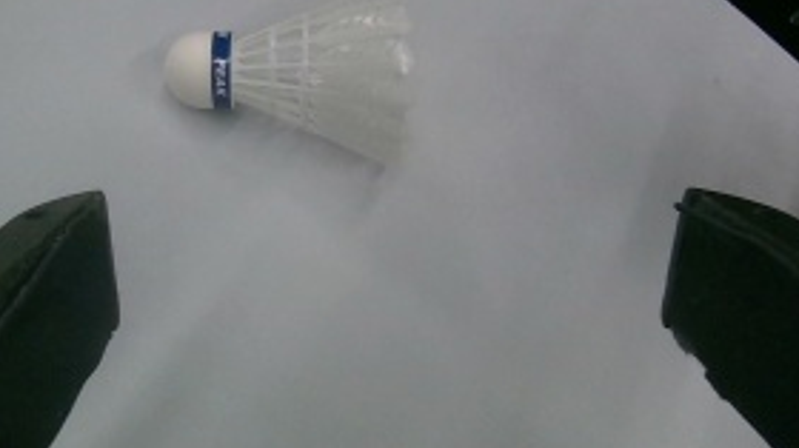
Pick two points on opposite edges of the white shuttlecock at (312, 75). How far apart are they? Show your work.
Physical span: about 7.8 cm
Endpoints: (166, 75), (409, 75)
Span in pixels = 409 - 166 = 243 px
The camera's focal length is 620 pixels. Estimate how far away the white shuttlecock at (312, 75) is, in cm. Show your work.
Depth = focal length * physical span / span in pixels = 620 * 7.8 / 243 = 19.9 cm
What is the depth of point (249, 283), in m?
0.193
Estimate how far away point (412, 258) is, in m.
0.219
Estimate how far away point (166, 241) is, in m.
0.190
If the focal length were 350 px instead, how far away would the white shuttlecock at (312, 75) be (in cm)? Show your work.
Depth = focal length * physical span / span in pixels = 350 * 7.8 / 243 = 11.2 cm
